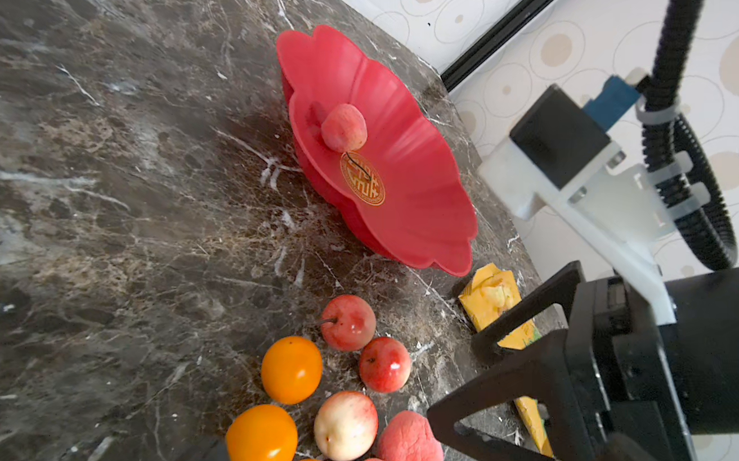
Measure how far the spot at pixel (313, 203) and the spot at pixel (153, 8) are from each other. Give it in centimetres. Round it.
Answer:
17 cm.
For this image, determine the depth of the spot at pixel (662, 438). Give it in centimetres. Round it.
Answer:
11 cm.
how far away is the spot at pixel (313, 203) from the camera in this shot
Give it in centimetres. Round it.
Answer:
32 cm.
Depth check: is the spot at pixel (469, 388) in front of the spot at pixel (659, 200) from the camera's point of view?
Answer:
No.
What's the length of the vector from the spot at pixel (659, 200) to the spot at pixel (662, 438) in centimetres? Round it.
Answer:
8 cm.
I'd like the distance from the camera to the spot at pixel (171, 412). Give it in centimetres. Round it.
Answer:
18 cm.
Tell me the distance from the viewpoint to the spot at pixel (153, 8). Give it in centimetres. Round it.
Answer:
30 cm.
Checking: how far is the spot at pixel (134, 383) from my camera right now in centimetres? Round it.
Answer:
18 cm.
